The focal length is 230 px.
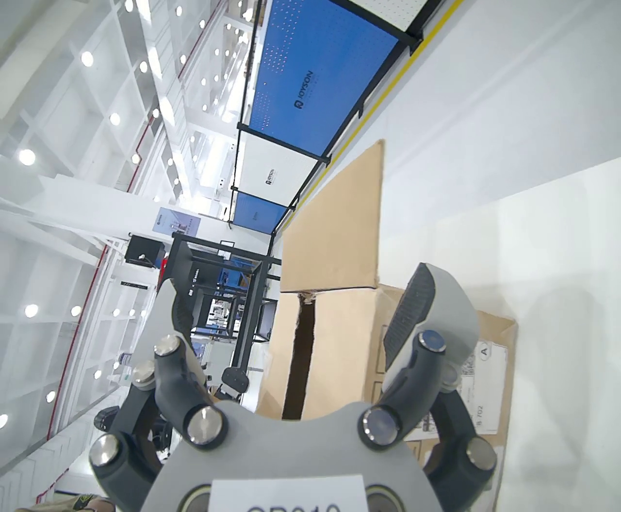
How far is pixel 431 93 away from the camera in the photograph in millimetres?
1327

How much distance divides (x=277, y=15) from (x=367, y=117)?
1072mm

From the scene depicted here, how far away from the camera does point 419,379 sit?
2.57 inches

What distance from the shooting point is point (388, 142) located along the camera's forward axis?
1.677m

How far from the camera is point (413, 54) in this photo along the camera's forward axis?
1600mm

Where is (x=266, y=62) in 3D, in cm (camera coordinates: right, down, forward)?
(-27.1, -171.9, 191.0)

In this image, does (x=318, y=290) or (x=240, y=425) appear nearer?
(x=240, y=425)

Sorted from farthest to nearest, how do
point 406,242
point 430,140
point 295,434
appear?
point 430,140 > point 406,242 > point 295,434

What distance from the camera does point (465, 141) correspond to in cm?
103.3

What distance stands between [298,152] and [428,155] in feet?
6.127

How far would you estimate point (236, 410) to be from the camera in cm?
6.6

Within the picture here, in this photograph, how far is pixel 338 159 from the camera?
8.553ft

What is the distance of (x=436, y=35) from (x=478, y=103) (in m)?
0.851

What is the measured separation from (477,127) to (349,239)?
123.2cm

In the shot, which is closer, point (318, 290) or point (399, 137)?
point (318, 290)

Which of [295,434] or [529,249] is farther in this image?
[529,249]

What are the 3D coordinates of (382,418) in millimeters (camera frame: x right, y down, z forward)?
(22, 40, 60)

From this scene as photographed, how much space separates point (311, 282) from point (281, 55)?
2.333 metres

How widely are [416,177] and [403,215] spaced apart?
232 millimetres

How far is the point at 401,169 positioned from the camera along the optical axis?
146.6 centimetres

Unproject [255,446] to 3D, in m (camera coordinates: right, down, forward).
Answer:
(-0.011, 0.047, 0.061)

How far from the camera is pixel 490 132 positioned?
0.919m

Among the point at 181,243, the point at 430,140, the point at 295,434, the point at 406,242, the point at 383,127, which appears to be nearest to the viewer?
the point at 295,434
